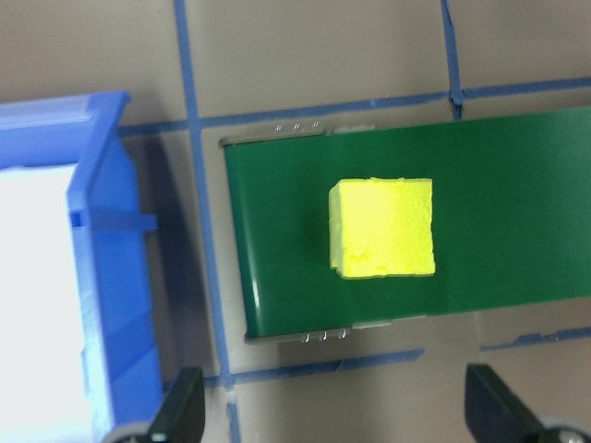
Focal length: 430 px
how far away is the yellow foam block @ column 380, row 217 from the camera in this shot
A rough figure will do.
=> The camera is 30 cm from the yellow foam block @ column 380, row 217.
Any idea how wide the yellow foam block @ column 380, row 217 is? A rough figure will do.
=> The yellow foam block @ column 380, row 217: about 7 cm.
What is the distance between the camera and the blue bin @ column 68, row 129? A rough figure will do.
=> Roughly 33 cm from the viewpoint.
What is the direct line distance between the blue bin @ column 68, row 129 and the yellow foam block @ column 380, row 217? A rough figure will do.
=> Estimated: 24 cm.
